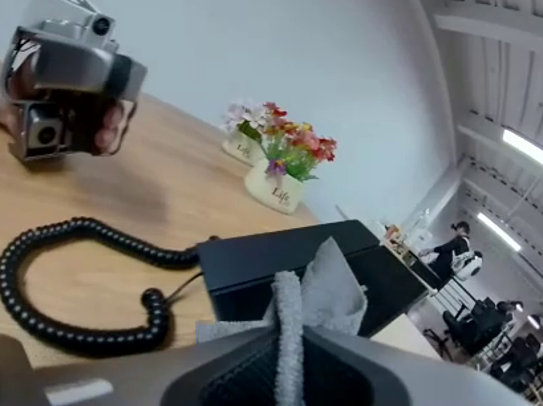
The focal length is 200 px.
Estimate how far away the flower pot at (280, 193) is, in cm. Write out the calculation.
Real size ≈ 12.2 cm
Opposite edges: (248, 171), (297, 203)
Size in the image = sqrt((297 - 248)^2 + (203 - 171)^2) = 59 px
Depth = focal length * real size / size in the image = 200 * 12.2 / 59 = 41.4 cm
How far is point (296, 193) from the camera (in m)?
0.421
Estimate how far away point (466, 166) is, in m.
2.838
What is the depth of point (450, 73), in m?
1.518
